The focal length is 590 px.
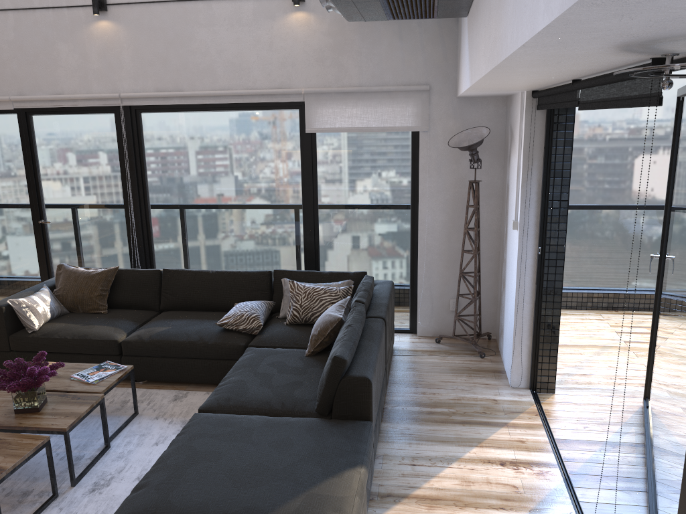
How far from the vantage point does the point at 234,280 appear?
492cm

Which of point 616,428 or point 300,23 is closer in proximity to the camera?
point 616,428

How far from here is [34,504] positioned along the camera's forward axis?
304cm

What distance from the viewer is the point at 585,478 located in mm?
3239

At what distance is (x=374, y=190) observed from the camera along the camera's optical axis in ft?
16.9

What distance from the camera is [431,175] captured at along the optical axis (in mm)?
4967

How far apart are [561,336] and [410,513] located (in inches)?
117

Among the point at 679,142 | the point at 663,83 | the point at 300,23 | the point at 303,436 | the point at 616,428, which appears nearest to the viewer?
the point at 663,83

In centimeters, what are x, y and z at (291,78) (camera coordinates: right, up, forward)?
(-43, 156, 494)

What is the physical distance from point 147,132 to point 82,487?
3.22 m

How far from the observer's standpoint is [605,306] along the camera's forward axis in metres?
6.02

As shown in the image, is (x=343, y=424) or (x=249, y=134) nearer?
(x=343, y=424)

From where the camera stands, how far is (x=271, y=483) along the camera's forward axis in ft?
8.36

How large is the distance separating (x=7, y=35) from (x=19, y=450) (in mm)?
3959

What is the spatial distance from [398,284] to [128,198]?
259 cm

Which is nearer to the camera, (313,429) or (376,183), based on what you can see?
(313,429)

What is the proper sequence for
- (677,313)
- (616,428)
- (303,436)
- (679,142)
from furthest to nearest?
(616,428) → (679,142) → (303,436) → (677,313)

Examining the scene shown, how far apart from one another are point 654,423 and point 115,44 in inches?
194

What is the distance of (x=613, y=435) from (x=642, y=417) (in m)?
0.36

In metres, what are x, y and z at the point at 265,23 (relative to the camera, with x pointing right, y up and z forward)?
(-0.63, 1.99, 4.86)

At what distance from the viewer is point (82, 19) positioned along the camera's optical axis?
507 centimetres

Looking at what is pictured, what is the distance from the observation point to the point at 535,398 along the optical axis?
4.16 m

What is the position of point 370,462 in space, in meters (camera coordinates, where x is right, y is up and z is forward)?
(0.13, -0.95, 2.88)
